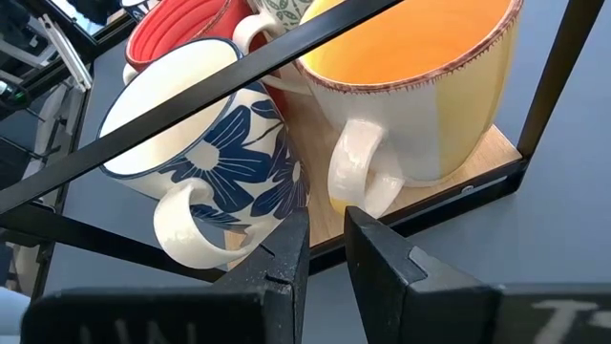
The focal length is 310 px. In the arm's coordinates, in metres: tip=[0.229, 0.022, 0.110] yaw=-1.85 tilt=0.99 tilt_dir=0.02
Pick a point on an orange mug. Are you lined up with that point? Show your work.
Orange mug: at (410, 86)
Spot straight below the gripper: (401, 297)
Gap right in the picture ≈ 0.035 m
Gap up in the picture ≈ 0.056 m
Picture right, in the arm's axes = (cos(yaw), sin(yaw)) = (cos(-1.85), sin(-1.85)) = (-0.276, -0.961)
Picture up, in the arm's axes = (-sin(yaw), cos(yaw)) = (0.961, -0.276)
Move = gap right · picture right + gap up · picture up = 0.035 · (-0.276, -0.961) + 0.056 · (0.961, -0.276) = (0.044, -0.049) m
Goal = tip + move = (0.229, 0.022) + (0.044, -0.049) = (0.273, -0.027) m
Distance to move = √(0.044² + (-0.049)²) = 0.066 m
Lined up (within 0.02 m)? 0.066 ≥ 0.02, so no
